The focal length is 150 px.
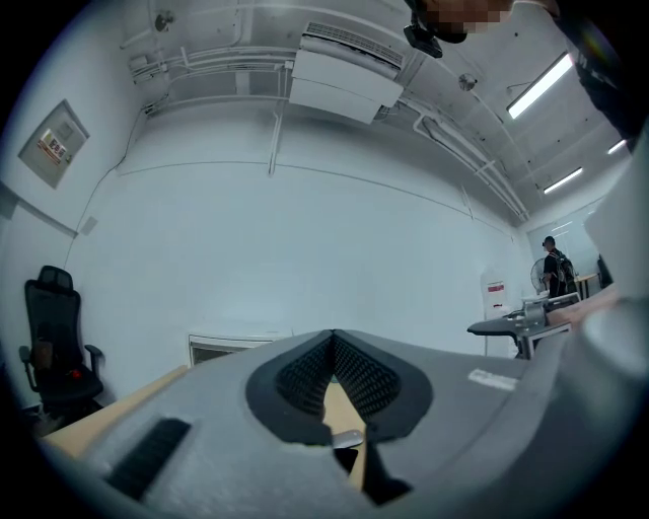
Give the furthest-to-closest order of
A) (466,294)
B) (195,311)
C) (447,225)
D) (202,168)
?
(447,225) > (466,294) > (202,168) > (195,311)

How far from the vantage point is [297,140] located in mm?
1156

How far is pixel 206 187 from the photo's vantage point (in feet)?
2.721

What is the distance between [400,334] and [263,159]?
158.7 cm

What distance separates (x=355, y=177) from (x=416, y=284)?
0.970 m

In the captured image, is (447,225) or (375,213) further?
(447,225)

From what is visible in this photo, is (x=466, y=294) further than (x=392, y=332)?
Yes

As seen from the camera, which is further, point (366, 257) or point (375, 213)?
point (375, 213)

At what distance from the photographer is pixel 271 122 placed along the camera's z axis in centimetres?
113.6

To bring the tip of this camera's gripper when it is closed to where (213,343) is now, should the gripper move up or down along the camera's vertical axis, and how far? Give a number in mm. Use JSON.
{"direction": "down", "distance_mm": 245}

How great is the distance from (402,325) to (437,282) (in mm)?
520

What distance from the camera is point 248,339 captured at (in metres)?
0.473

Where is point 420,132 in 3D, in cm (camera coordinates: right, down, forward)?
(96.7, -130.1, 117.3)

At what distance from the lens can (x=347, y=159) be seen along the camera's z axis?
1222mm

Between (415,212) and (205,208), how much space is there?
1641mm

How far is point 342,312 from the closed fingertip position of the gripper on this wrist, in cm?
78.8

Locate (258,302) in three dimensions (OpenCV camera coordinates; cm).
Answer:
(-36.3, 23.9, 74.9)

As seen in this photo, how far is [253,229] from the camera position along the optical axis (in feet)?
2.769

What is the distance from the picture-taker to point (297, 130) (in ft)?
3.944

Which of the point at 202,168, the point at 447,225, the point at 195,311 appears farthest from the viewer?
the point at 447,225

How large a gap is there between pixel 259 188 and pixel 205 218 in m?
0.397

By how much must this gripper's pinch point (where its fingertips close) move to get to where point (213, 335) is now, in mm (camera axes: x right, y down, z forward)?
(-416, 226, 331)

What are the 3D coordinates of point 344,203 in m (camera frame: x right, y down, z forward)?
(0.125, -0.391, 1.062)

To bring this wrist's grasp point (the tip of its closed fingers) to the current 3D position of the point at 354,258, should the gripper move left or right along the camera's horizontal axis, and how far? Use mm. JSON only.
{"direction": "right", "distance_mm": 166}

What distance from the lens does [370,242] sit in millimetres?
1026

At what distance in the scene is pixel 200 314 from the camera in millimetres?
645

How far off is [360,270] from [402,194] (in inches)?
34.85
